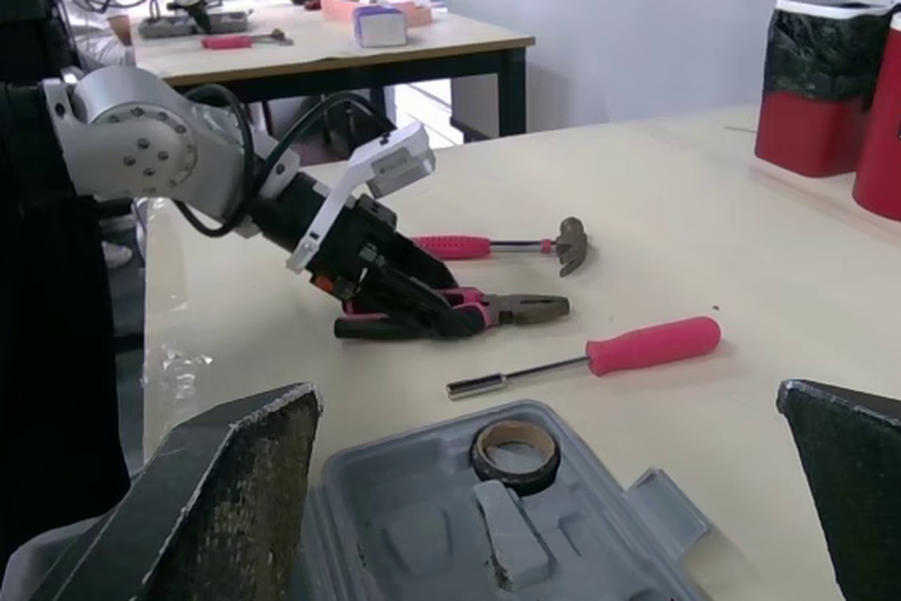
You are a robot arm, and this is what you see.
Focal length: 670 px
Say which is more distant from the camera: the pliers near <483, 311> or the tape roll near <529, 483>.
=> The pliers, it's more distant.
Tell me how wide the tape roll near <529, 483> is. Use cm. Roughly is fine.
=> Just about 4 cm.
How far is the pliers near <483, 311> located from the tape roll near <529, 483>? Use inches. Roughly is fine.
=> They're about 6 in apart.
